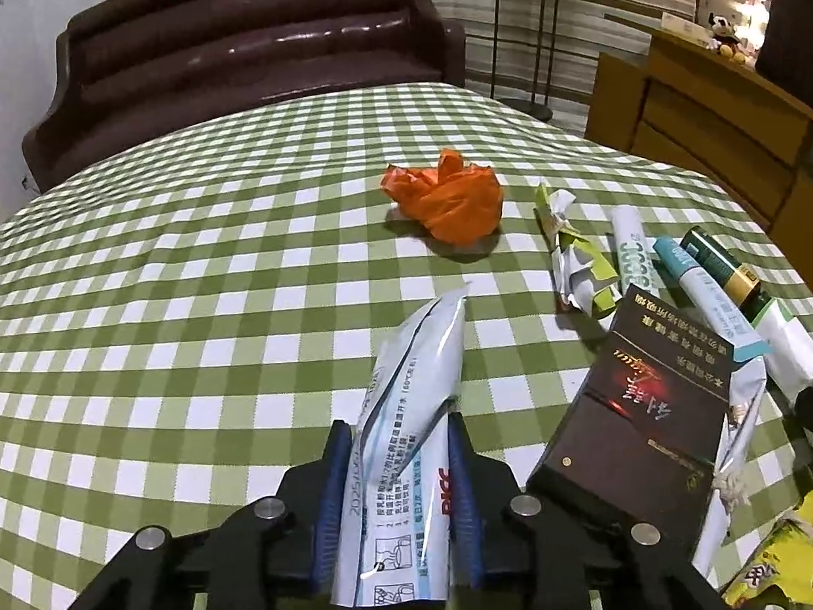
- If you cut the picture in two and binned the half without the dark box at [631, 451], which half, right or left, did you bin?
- Left.
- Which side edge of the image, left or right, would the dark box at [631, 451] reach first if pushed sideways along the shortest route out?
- Right.
